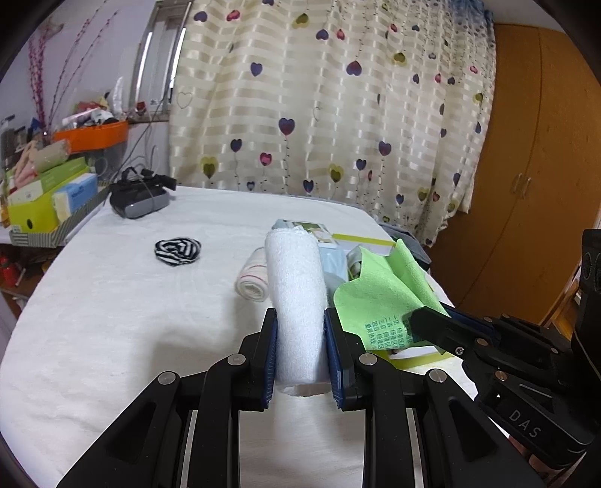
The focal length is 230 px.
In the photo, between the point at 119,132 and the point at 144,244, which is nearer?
the point at 144,244

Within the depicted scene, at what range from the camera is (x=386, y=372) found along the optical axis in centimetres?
6.9

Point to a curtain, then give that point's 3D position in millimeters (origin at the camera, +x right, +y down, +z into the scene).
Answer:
(331, 101), at (108, -531, 672)

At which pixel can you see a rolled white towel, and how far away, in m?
(297, 297), 0.112 m

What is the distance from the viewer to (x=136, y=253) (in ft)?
1.059

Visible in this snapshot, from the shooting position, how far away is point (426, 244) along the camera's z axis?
3.530 ft

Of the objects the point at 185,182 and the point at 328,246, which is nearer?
the point at 328,246

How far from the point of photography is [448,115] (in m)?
0.748

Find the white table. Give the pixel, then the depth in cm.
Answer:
(113,319), 21.2 cm

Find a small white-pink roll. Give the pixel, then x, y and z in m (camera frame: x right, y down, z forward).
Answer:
(252, 282), at (-0.059, 0.035, 0.285)

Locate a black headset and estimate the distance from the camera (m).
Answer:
[141,197], 0.401 m

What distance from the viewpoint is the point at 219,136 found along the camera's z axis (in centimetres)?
63.6

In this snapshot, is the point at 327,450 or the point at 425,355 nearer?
the point at 327,450

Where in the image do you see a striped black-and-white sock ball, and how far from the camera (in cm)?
(177,250), 31.9 cm

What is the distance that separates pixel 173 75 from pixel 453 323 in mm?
1024

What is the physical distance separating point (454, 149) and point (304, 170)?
71.8cm

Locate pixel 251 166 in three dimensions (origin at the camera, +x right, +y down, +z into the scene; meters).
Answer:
(-0.167, -0.302, 0.742)

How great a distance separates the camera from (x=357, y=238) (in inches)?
17.82

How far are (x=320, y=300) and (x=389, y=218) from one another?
1024mm

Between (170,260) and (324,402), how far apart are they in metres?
0.288

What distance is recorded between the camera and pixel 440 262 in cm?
107.5

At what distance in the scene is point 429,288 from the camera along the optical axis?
13.9cm

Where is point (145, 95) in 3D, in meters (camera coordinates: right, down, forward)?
(-0.595, -0.617, 0.583)
